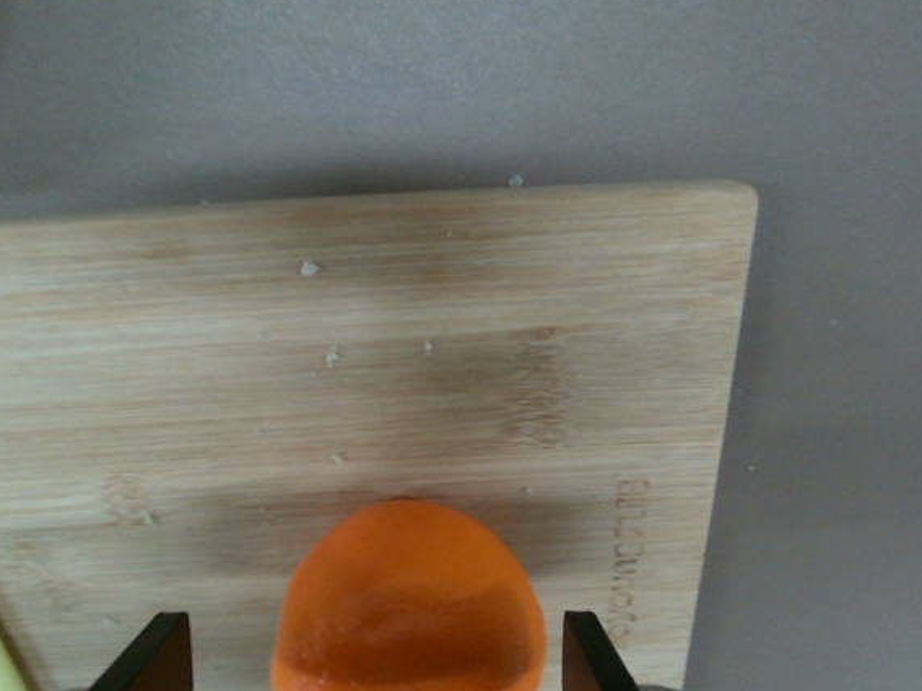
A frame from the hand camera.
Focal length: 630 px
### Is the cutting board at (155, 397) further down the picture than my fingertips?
No

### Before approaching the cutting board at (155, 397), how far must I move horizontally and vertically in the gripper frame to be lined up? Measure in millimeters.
Left 63 millimeters, then up 58 millimeters

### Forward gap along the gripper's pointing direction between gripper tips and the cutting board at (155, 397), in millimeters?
16 millimeters

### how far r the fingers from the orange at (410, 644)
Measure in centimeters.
2.0 centimeters

